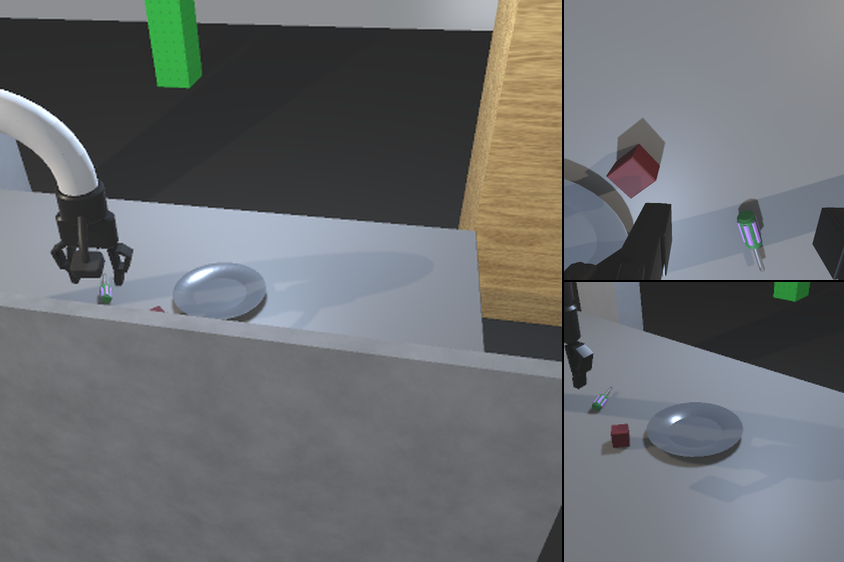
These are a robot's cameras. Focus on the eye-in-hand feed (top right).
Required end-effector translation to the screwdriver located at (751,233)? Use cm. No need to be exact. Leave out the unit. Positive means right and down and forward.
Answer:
[+4, +12, +12]
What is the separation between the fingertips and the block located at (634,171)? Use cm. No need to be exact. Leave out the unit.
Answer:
13
